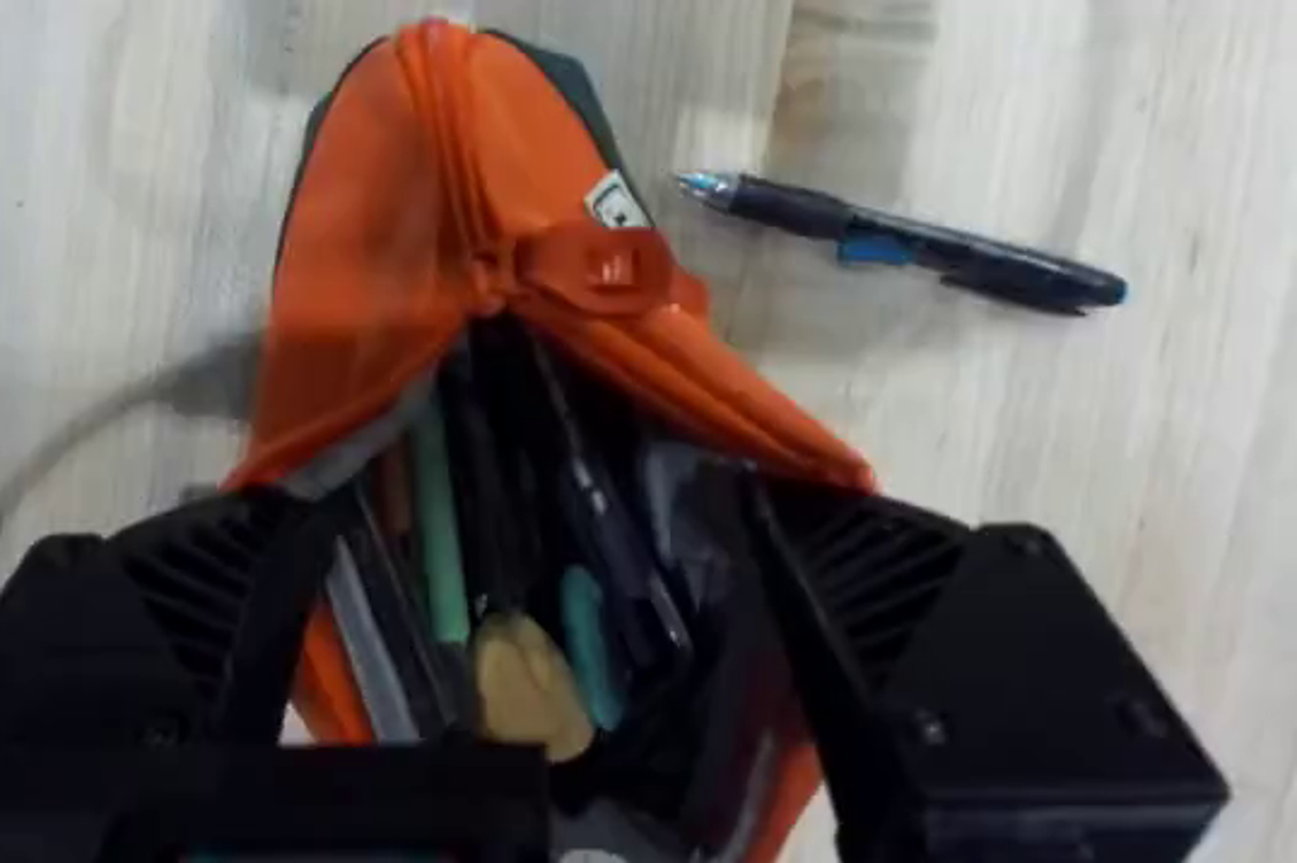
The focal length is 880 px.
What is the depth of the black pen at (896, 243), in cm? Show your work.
True span ≈ 14.0 cm
Edge pixels: (681, 186), (1116, 303)
Span in pixels = sqrt((1116 - 681)^2 + (303 - 186)^2) = 450 px
Depth = focal length * true span / span in pixels = 880 * 14.0 / 450 = 27.4 cm
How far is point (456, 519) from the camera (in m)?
0.235
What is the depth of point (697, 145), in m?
0.258
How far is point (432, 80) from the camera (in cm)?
19.9
